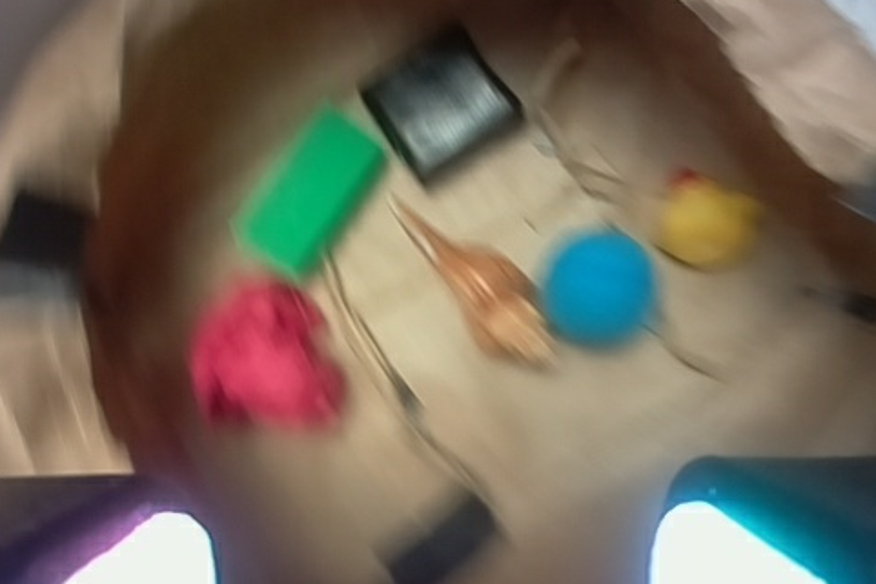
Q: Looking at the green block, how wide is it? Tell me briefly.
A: Around 3.6 cm, I'd say.
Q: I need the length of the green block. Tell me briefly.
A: Best guess, 6.4 cm.
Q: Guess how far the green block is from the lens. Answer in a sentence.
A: The camera is 23.2 cm from the green block.
